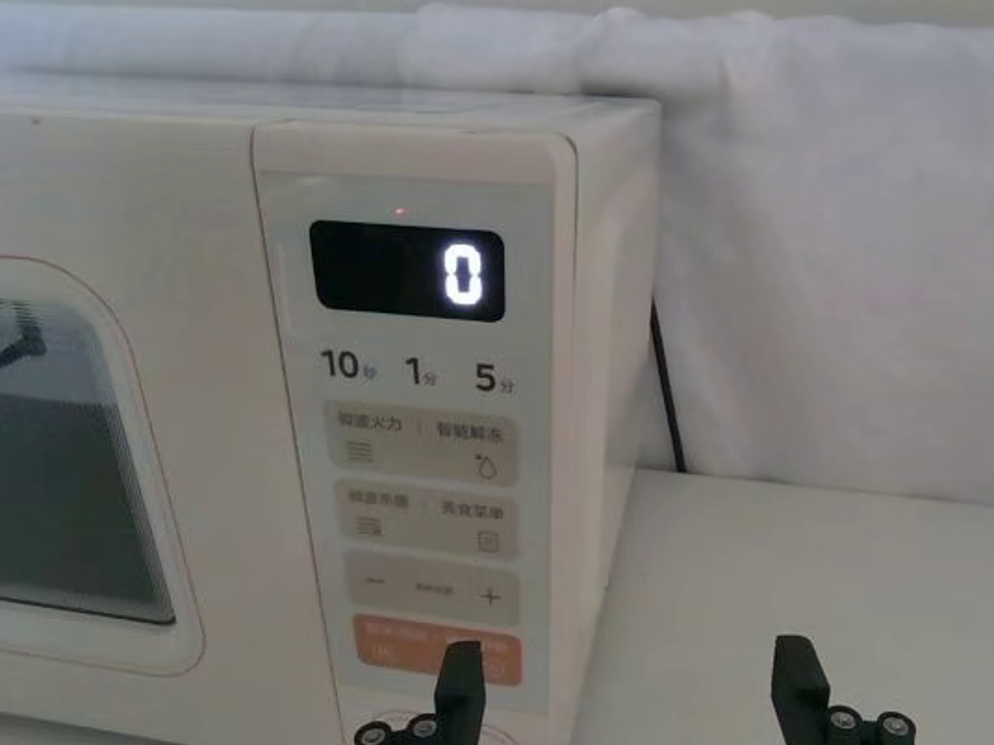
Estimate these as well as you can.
For the display at (x=373, y=267), the width is two centimetres.
End to end, the display at (x=373, y=267) spans about five centimetres.
Measured end to end, the button at (x=468, y=592) is approximately six centimetres.
The nearer to the camera, of the display at (x=373, y=267) and the button at (x=468, y=592), is the display.
